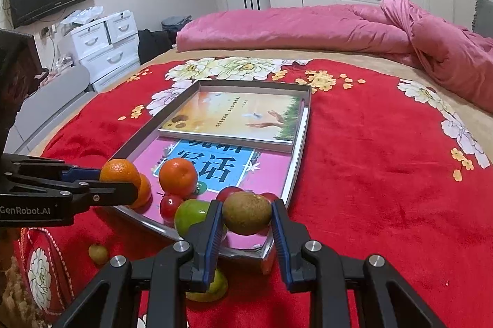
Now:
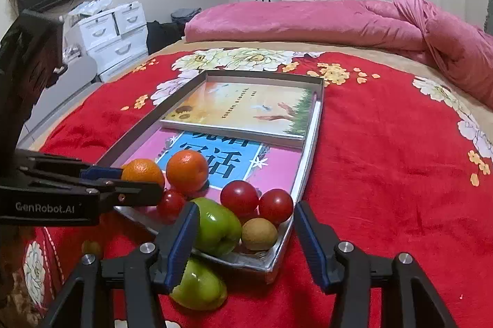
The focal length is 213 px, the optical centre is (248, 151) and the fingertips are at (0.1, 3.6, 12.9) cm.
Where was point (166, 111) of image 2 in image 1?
[162, 120]
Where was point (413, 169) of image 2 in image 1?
[395, 167]
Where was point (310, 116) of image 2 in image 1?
[298, 122]
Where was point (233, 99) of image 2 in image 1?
[226, 108]
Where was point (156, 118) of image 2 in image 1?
[153, 127]
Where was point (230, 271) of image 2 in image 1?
[230, 265]
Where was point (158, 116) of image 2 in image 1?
[155, 125]
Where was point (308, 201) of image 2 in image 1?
[297, 200]
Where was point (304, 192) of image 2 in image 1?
[293, 192]
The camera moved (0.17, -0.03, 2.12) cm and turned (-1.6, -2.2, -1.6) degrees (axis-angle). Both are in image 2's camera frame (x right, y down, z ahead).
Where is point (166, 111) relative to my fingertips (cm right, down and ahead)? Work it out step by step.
Same point in image 1: (162, 120)
Lens distortion: small
Corrected for the turn = (162, 120) rotated by (1.6, 2.2, 1.6) degrees = (172, 112)
Shift in x = 172 − 166 = 6 px, too small to triangulate
Depth ≈ 31.2 cm
Right of the camera ≈ -12.9 cm
Down from the camera ≈ -6.3 cm
Offset = (right, down, depth) − fingertips = (-12.9, -6.3, 31.2) − (0.1, 3.6, 12.9) = (-13.0, -9.9, 18.3) cm
Between the fingers? no
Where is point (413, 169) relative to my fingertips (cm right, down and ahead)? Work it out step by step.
Same point in image 1: (395, 167)
Lens distortion: too large to triangulate
Depth ≈ 18.1 cm
Right of the camera ≈ 18.1 cm
Down from the camera ≈ 2.0 cm
Offset = (right, down, depth) − fingertips = (18.1, 2.0, 18.1) − (0.1, 3.6, 12.9) = (18.0, -1.6, 5.2) cm
Between the fingers? no
